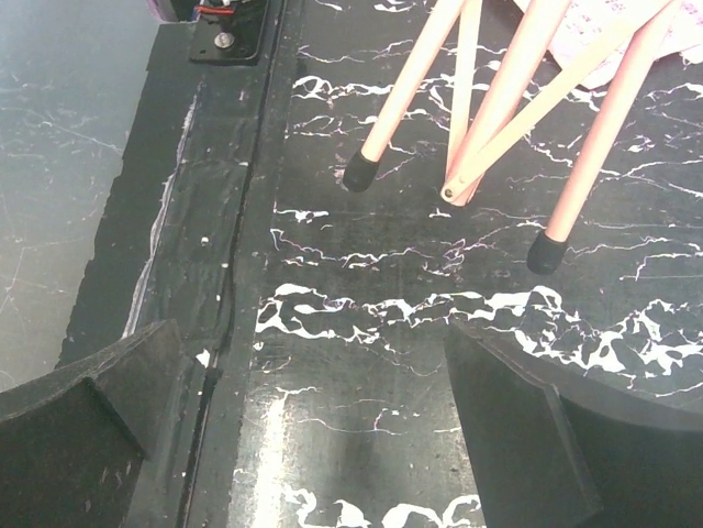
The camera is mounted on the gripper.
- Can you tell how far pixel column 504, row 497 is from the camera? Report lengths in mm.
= 106
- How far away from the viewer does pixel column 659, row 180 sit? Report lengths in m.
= 0.376
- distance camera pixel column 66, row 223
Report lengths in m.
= 0.390
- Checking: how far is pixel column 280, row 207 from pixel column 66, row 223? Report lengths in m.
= 0.187
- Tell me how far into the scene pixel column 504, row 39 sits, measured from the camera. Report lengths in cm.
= 44.4
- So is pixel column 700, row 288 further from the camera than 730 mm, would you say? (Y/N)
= N
